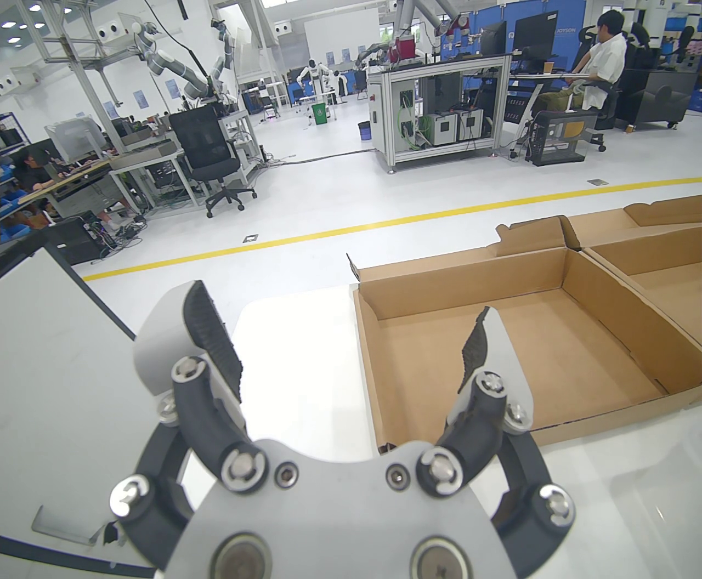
Query: Estimate the camera's range to pixel [404, 545]. Answer in cm. Answer in a sentence.
Result: I'd estimate 5 cm.
Query: Estimate the camera's range to the black office chair at [210, 153]. Answer in cm. Answer in a sentence.
Result: I'd estimate 281 cm.
Query: Estimate the camera's range to pixel [389, 48]. Answer in cm. Answer in a sentence.
Result: I'd estimate 260 cm.
Query: Estimate the camera's range to pixel [236, 249]. Answer in cm. Answer in a sentence.
Result: I'd estimate 229 cm.
Query: Estimate the camera's range to pixel [402, 136]. Answer in cm. Answer in a sentence.
Result: I'd estimate 290 cm.
Query: Estimate the camera's range to pixel [258, 180]. Answer in cm. Answer in a sentence.
Result: I'd estimate 357 cm.
